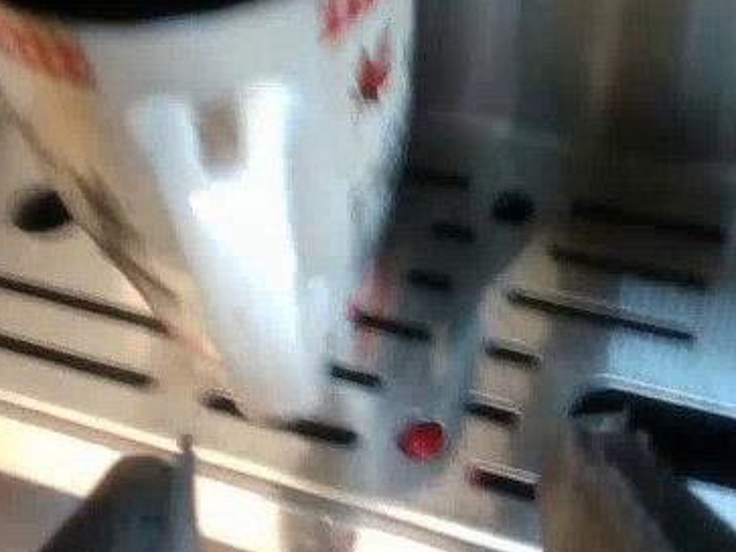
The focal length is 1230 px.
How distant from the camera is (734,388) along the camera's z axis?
0.882 feet

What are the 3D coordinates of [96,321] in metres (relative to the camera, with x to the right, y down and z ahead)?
(-0.067, 0.011, 0.304)

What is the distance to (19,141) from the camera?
35.5cm

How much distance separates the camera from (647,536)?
11.5 centimetres

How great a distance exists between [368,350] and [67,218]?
95 millimetres

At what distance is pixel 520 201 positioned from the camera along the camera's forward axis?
31.7 cm

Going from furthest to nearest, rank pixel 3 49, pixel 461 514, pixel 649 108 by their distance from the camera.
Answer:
1. pixel 649 108
2. pixel 461 514
3. pixel 3 49

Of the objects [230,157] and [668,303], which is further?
[668,303]

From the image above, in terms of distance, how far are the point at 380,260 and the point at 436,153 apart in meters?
0.037

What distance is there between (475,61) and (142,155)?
140mm

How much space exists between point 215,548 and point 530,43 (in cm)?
14.3

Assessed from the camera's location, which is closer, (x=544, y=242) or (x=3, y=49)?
(x=3, y=49)

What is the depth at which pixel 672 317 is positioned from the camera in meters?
0.284

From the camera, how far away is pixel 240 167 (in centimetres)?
19.7

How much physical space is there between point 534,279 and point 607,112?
5.0 centimetres

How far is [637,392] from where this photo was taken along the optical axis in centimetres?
27.3

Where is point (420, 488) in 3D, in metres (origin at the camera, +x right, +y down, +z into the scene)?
(0.011, 0.045, 0.264)

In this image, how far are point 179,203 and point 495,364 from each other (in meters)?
0.109

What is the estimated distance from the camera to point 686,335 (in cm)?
28.0

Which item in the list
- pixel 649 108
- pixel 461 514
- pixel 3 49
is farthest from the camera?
pixel 649 108

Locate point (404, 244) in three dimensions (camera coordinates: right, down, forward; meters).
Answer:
(0.009, -0.008, 0.311)

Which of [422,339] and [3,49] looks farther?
[422,339]

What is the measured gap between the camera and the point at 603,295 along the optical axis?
0.960 ft
